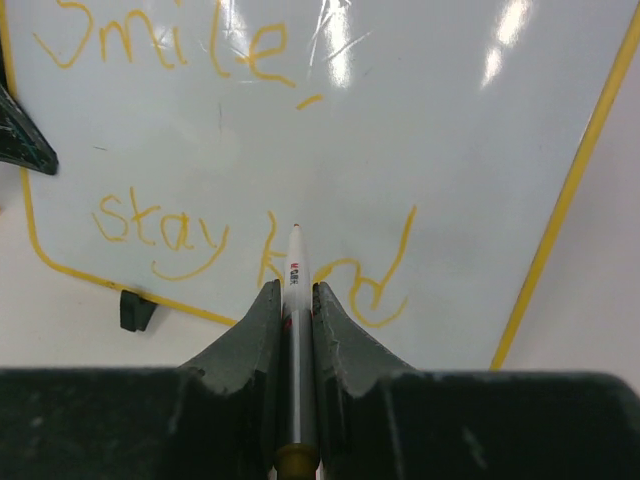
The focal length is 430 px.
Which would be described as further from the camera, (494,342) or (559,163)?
(494,342)

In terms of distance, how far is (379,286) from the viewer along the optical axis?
0.890ft

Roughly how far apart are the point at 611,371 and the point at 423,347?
15.8cm

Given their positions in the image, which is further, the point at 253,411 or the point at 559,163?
the point at 559,163

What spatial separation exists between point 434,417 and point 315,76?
0.727 ft

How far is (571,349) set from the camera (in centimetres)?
33.2

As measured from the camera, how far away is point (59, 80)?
276 mm

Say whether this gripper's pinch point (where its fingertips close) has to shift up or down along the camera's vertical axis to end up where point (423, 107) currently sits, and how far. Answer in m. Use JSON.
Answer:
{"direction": "up", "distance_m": 0.085}

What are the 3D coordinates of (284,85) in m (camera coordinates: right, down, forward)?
(-0.020, -0.085, 0.237)

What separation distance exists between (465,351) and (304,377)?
0.202 metres

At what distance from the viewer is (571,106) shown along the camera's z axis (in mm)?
208

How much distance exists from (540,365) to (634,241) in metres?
0.152

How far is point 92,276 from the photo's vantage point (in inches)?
13.13

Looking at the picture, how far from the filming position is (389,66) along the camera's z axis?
218 mm

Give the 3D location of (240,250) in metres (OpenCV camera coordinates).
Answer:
(-0.054, 0.007, 0.288)

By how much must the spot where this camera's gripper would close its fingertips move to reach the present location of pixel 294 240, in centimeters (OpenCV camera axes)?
(-0.4, -1.7, 4.3)

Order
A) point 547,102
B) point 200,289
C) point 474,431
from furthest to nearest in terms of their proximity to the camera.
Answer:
point 200,289 > point 547,102 > point 474,431

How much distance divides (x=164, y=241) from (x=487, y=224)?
0.694ft

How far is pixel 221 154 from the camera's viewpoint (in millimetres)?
266

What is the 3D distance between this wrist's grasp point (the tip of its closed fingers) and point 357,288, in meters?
0.131

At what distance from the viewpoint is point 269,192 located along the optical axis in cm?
26.7

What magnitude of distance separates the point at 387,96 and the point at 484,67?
0.047 m

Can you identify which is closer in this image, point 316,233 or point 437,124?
point 437,124

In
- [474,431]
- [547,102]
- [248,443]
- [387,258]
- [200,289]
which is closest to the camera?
[474,431]

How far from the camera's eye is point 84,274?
1.100 feet

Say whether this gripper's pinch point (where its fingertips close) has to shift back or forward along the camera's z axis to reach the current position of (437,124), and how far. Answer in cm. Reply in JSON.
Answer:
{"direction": "forward", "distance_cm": 7.7}

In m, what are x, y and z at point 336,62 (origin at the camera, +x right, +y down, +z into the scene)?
(0.008, -0.092, 0.224)
